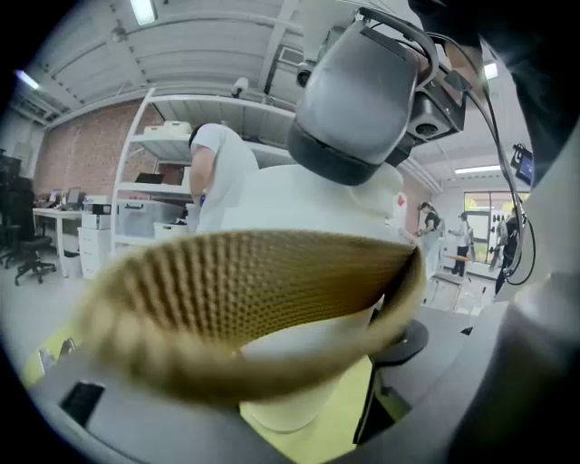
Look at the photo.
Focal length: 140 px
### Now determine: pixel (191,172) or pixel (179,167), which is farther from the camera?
Pixel (179,167)

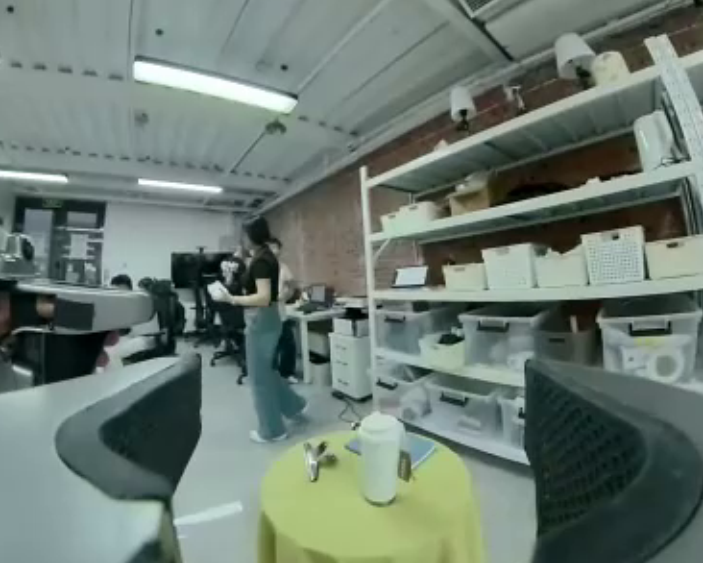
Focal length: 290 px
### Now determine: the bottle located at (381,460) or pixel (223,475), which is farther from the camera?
Pixel (223,475)

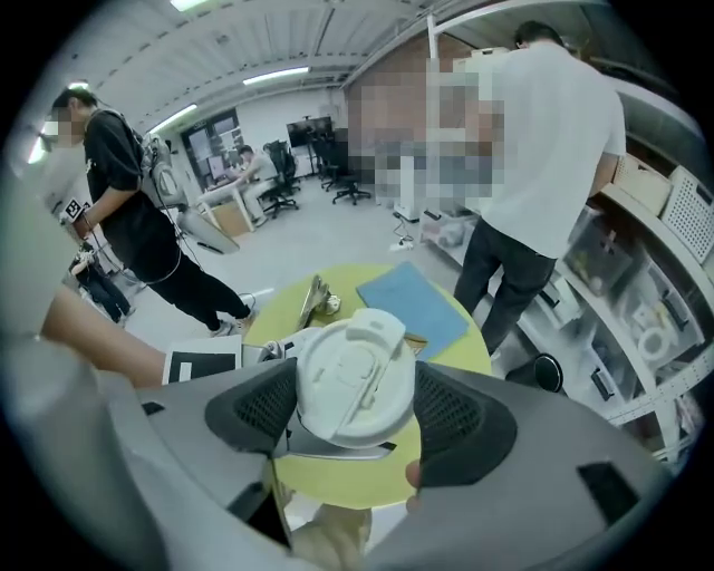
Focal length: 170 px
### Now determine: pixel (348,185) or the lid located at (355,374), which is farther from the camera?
Pixel (348,185)

